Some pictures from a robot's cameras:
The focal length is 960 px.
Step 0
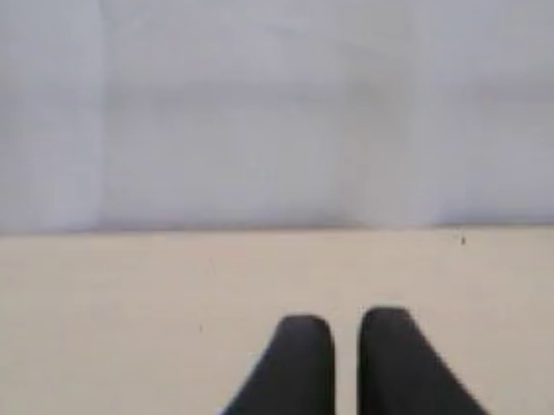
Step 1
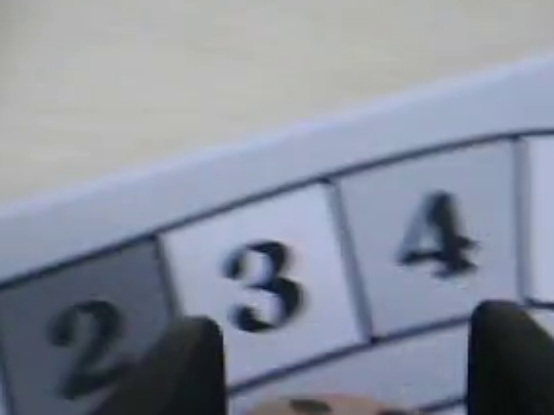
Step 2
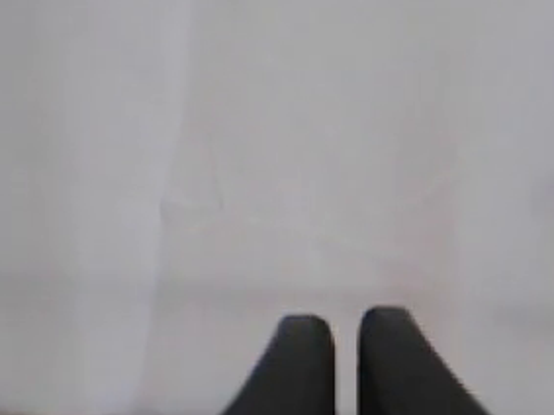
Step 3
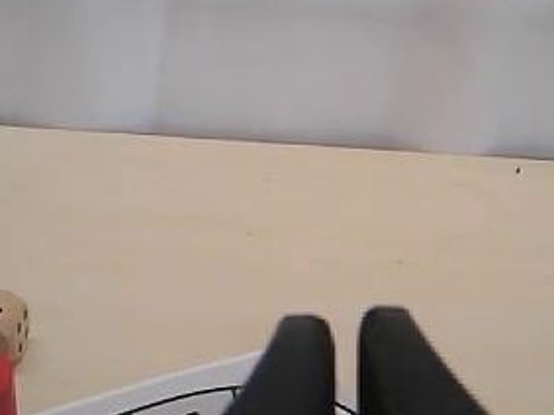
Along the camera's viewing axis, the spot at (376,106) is 28 inches out.
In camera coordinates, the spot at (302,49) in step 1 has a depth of 10 inches.
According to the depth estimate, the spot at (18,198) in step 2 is 29 inches from the camera.
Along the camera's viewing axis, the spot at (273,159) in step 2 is 28 inches out.
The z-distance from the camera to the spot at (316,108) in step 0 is 28 inches.
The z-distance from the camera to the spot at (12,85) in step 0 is 28 inches.
